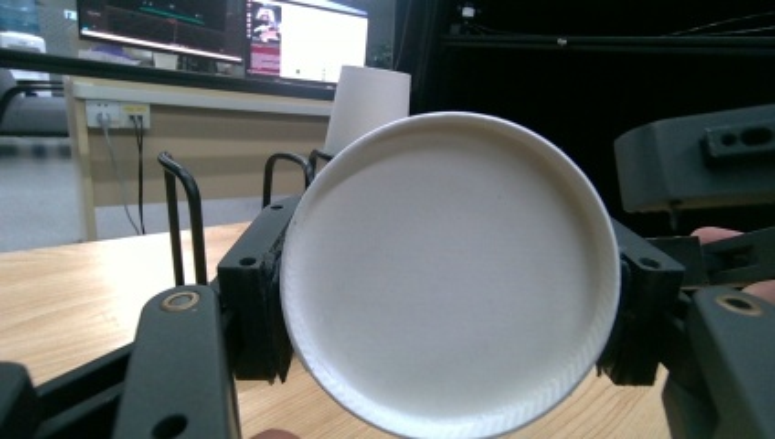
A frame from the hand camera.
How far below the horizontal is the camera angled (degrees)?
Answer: 20
